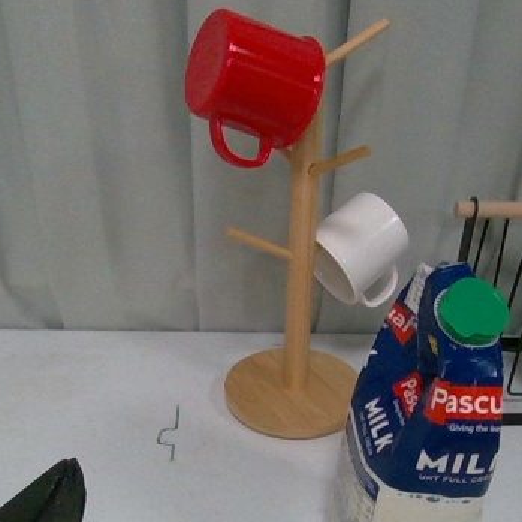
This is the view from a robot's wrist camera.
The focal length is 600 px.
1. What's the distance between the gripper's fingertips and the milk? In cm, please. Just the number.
19.9
